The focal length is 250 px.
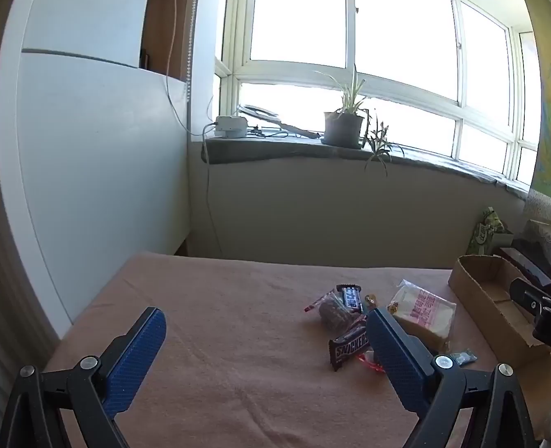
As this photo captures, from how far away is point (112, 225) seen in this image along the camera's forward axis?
1.303ft

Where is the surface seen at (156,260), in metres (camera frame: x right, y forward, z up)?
(-0.231, 0.448, -0.068)

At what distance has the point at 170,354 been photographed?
258mm

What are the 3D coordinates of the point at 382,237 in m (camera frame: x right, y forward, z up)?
(0.394, 0.873, -0.045)

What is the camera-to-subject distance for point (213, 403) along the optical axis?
205 millimetres

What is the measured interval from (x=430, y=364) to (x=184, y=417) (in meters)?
0.235

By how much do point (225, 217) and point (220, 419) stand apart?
0.700 meters

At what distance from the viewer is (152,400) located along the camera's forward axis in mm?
193

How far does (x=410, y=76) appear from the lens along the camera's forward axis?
1313mm

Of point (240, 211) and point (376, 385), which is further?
point (240, 211)

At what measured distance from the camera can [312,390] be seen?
0.230 metres

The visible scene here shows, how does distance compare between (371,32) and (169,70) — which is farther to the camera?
(371,32)

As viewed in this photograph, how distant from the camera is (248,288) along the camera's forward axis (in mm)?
397

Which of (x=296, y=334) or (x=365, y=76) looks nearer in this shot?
(x=296, y=334)

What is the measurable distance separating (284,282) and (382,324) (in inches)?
13.20

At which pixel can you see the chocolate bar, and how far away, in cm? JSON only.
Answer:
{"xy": [349, 346], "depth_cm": 26.9}

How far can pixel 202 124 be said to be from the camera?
0.844m

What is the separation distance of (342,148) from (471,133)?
58.37 inches
